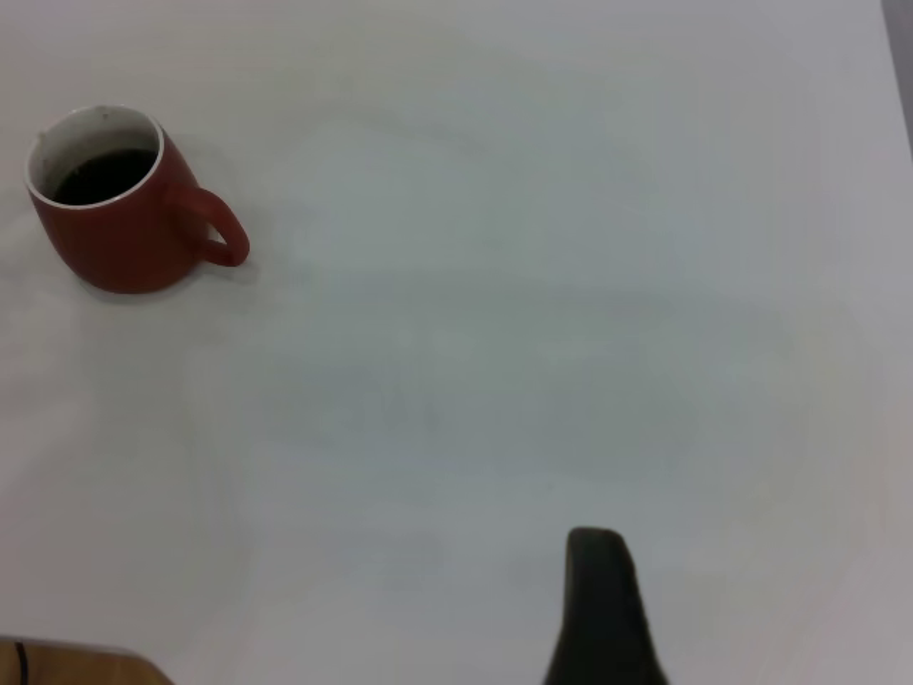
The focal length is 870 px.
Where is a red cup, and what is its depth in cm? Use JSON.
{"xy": [120, 216], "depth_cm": 49.5}
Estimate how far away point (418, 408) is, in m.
0.522
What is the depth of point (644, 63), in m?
0.658
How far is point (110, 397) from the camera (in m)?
0.525
